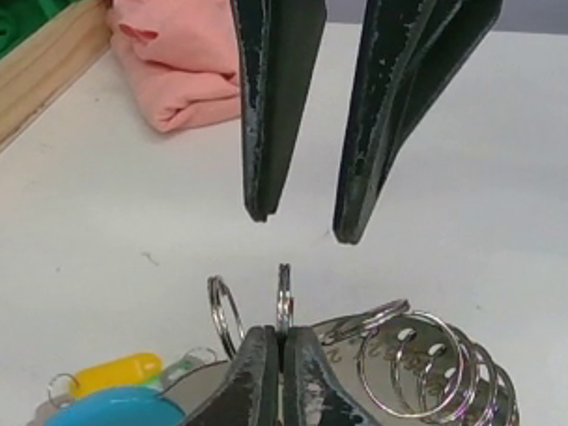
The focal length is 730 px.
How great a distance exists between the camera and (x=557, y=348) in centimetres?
36.4

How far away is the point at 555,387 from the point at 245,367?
0.274 meters

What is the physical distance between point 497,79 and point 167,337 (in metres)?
0.355

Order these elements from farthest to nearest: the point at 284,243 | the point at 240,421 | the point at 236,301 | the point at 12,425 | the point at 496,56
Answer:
the point at 496,56
the point at 284,243
the point at 236,301
the point at 12,425
the point at 240,421

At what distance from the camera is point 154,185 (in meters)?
0.518

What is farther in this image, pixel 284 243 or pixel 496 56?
pixel 496 56

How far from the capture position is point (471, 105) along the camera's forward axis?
56.5 centimetres

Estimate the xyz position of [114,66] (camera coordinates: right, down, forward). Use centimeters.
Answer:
(-15.6, -13.5, 68.3)

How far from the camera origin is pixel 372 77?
15.2cm

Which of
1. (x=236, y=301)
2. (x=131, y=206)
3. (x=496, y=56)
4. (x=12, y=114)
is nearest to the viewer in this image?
(x=236, y=301)

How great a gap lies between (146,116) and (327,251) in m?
0.210

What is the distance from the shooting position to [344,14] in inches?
28.61

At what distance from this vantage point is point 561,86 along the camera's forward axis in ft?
1.891

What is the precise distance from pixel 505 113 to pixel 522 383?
26.3 centimetres

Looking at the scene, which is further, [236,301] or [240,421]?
[236,301]

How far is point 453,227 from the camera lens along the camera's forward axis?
450mm

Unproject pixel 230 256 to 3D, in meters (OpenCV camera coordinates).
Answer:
(-0.033, 0.027, 0.447)

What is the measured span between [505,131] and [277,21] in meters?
0.410

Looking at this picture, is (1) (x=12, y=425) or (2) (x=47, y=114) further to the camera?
(2) (x=47, y=114)

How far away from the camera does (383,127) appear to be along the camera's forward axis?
0.158 m

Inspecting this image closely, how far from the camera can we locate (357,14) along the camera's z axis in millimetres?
720

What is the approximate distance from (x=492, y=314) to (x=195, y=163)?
24.7 centimetres

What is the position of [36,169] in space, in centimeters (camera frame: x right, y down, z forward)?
(-18.6, -3.3, 55.1)
